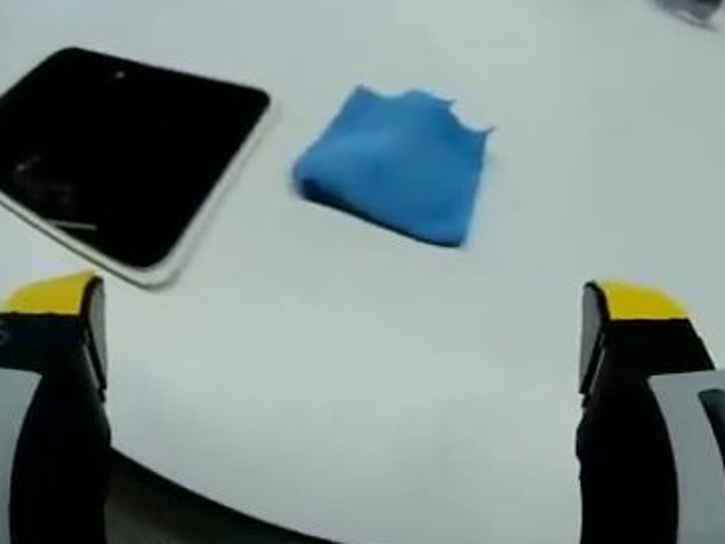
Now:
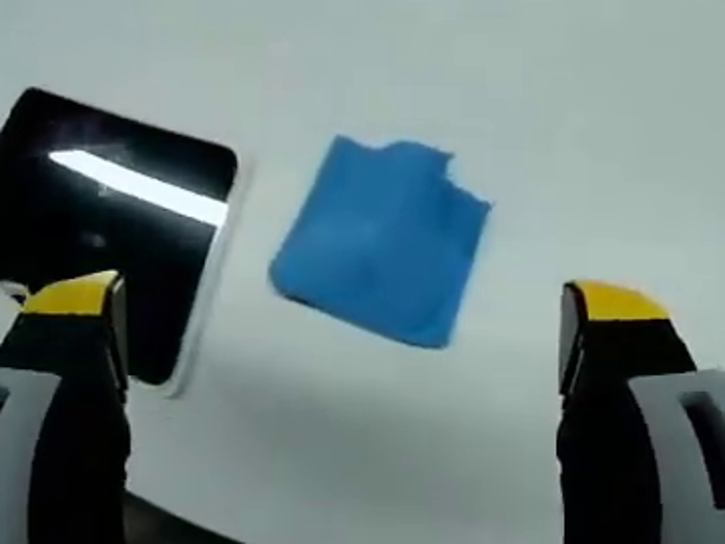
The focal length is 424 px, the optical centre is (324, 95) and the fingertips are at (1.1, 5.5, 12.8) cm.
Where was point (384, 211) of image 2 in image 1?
[398, 131]
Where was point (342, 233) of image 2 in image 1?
[360, 145]
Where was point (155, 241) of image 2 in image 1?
[171, 153]
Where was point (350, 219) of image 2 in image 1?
[367, 137]
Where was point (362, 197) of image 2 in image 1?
[378, 123]
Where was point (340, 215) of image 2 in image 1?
[358, 135]
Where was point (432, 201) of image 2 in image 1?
[441, 125]
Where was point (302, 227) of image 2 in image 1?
[323, 143]
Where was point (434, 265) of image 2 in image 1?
[445, 175]
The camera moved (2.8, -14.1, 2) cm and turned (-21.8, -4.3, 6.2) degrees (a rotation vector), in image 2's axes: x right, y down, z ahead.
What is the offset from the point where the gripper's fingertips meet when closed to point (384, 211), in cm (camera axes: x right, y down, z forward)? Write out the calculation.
Match in image 1: (398, 131)
Lens distortion: small
Without the rotation = (398, 131) rotated by (21.8, 4.3, -6.2) degrees = (430, -46)
Disparity in y = -46 − 211 = -257 px
Pixels from centre = -46 − 95 = -141 px
Depth = (focal length × move down − pixels from centre × move ahead) ÷ disparity = (424 × (-14.1) − (-141) × 2) ÷ (-257) = (-5978.4 − (-282)) ÷ (-257) = -5696.4 ÷ (-257) = 22.2 cm
Right of the camera ≈ 3.2 cm
Down from the camera ≈ 6.3 cm
Offset = (right, down, depth) − fingertips = (3.2, 6.3, 22.2) − (1.1, 5.5, 12.8) = (2.1, 0.8, 9.4) cm
Between the fingers? no
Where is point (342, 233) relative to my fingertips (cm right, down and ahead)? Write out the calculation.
Match in image 1: (360, 145)
Lens distortion: small
Without the rotation = (360, 145) rotated by (21.8, 4.3, -6.2) degrees = (391, -26)
Disparity in y = -26 − 233 = -259 px
Pixels from centre = -26 − 95 = -121 px
Depth = (focal length × move down − pixels from centre × move ahead) ÷ disparity = (424 × (-14.1) − (-121) × 2) ÷ (-259) = (-5978.4 − (-242)) ÷ (-259) = -5736.4 ÷ (-259) = 22.1 cm
Right of the camera ≈ 1.0 cm
Down from the camera ≈ 7.6 cm
Offset = (right, down, depth) − fingertips = (1.0, 7.6, 22.1) − (1.1, 5.5, 12.8) = (-0.1, 2.1, 9.3) cm
Between the fingers? no
